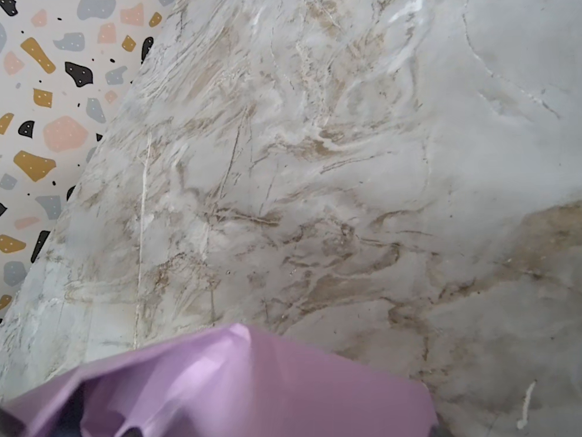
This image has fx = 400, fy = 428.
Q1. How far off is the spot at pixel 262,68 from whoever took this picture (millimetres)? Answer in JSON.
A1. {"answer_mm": 389}

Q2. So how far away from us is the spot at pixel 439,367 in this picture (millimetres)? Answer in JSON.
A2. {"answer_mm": 187}

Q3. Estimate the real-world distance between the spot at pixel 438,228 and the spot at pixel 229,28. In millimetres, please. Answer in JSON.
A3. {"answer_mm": 369}

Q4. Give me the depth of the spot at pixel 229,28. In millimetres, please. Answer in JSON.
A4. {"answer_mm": 470}

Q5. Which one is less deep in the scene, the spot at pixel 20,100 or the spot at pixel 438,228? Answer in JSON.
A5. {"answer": "spot at pixel 438,228"}

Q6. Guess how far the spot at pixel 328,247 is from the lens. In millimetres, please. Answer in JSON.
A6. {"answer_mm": 254}

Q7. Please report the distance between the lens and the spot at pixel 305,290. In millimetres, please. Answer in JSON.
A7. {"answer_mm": 253}

